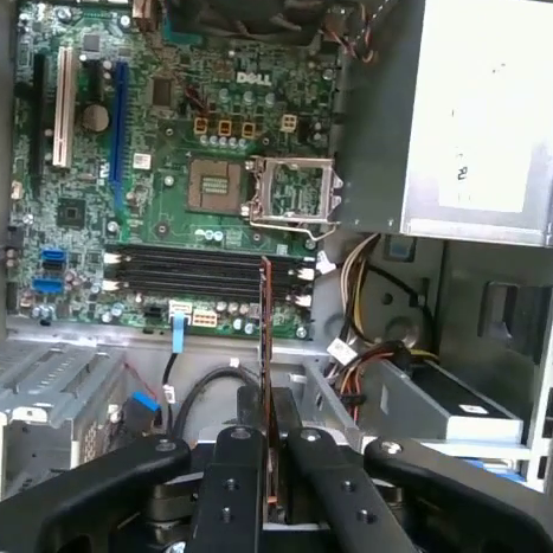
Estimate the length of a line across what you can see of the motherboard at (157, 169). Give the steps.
Real size ≈ 25.1 cm
Opposite edges: (13, 161), (339, 181)
Apparent size = √((339 − 13)² + (181 − 161)²) = 327 px
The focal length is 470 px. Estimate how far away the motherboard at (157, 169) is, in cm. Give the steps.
Depth = focal length × real size / apparent size = 470 × 25.1 / 327 = 36.1 cm
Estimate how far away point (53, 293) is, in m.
0.37
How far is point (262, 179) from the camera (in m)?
0.36
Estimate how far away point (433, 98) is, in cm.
22.6
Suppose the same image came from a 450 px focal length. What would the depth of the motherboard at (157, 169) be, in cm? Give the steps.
Depth = focal length × real size / apparent size = 450 × 25.1 / 327 = 34.5 cm
